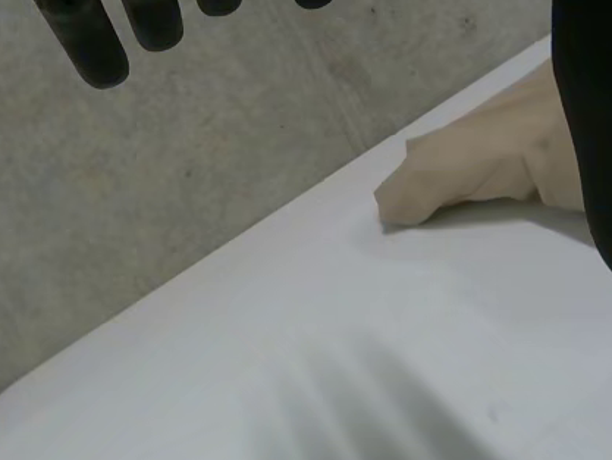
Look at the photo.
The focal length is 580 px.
Say the depth of the spot at (128,88). A rough figure will do. Write numbers in words.
=> six hundred seventy-five millimetres
distance camera the spot at (244,8)
A rough figure will do. Write numbers in words.
=> six hundred eighty-seven millimetres
What is the depth value of the spot at (25,310)? A rough figure will do. Write numbers in words.
=> seven hundred millimetres
What's the camera depth reading for the spot at (366,13)? A rough figure will do. Write numbers in words.
=> seven hundred twenty-four millimetres
Say the depth of the spot at (16,253). A rough figure will do. Write numbers in words.
=> six hundred eighty-four millimetres
Estimate the distance between the camera and the spot at (38,62). A rough figure will do. Write numbers in words.
=> six hundred forty-six millimetres
